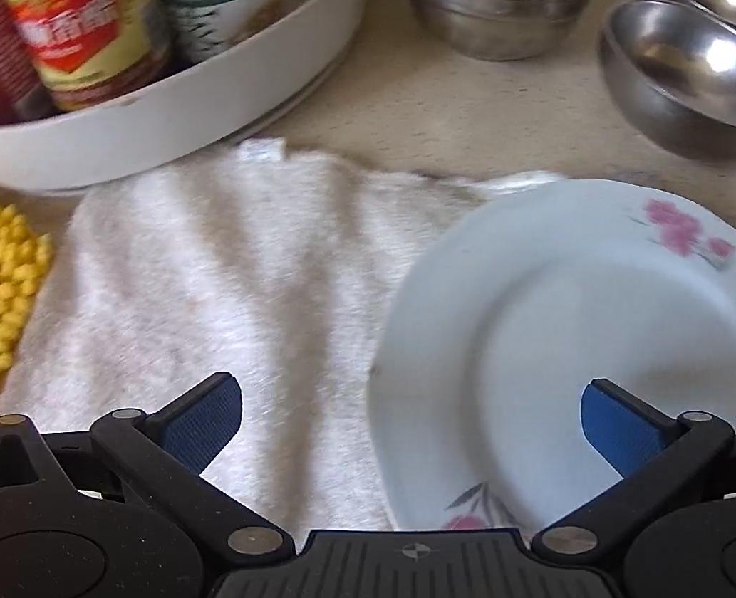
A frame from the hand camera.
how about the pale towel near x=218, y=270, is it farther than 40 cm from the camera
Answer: no
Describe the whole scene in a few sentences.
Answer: A black gripper with blue pads on its fingers reaches over a beige surface, where a white plate with pink flowers rests on a pale cloth. Metal bowls sit at the top right, and a curved white tray holding containers is at the top left. A bumpy yellow item peeks in at the left edge.
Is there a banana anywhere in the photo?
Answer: No, there isn't one.
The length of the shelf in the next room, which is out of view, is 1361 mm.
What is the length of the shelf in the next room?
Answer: The shelf in the next room is 1361 mm long.
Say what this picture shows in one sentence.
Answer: It shows a gripper above a floral white plate and a pale cloth, with metal bowls and a tray of containers behind them.
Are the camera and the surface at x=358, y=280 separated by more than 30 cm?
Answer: no
